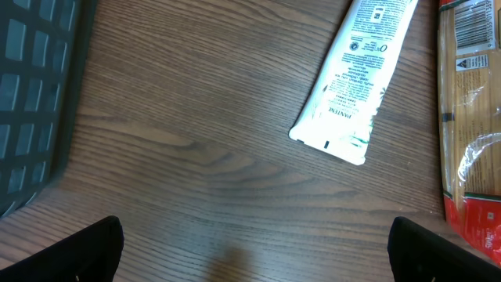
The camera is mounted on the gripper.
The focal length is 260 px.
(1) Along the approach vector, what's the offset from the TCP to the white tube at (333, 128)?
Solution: 15.3 centimeters.
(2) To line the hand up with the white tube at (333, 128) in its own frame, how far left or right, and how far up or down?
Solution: 7.8 centimeters to the right / 2.3 centimeters down.
